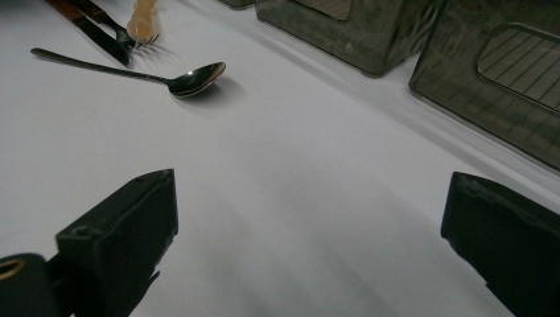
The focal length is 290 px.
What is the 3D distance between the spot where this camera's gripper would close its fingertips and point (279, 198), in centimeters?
4.3

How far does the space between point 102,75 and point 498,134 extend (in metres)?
0.284

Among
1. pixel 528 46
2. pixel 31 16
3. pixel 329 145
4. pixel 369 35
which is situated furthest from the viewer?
pixel 31 16

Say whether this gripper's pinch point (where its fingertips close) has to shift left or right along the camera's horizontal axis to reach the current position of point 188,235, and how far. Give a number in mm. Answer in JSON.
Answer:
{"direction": "left", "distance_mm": 53}

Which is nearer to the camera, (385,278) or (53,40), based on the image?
(385,278)

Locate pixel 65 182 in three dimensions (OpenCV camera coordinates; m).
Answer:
(-0.120, 0.014, 0.159)

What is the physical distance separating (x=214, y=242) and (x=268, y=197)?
0.116ft

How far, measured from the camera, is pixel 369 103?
0.201m

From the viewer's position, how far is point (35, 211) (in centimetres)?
14.7

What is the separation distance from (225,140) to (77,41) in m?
0.198

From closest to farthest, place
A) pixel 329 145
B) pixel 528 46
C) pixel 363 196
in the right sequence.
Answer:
pixel 363 196, pixel 329 145, pixel 528 46

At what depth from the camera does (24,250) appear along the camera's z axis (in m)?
0.133

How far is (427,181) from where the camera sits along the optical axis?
15.8 cm

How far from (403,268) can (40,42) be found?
340 millimetres

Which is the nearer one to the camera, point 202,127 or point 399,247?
point 399,247

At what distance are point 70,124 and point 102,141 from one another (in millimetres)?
32

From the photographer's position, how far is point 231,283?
0.124m

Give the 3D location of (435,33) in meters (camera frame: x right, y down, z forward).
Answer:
(0.095, -0.076, 0.175)

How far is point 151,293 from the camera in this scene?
0.121 metres

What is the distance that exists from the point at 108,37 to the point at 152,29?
42 mm

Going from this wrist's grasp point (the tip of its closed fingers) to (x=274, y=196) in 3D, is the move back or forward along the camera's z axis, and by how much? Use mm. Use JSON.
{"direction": "forward", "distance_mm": 40}

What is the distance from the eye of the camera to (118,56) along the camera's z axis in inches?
9.38

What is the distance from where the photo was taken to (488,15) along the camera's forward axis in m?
0.149

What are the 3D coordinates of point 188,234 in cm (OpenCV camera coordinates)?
(-4.4, 3.7, 13.9)

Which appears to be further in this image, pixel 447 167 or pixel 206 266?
pixel 447 167

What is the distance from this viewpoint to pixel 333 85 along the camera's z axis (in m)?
0.215

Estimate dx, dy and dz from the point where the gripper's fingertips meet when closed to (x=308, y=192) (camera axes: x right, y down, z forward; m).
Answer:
(0.006, 0.012, 0.042)
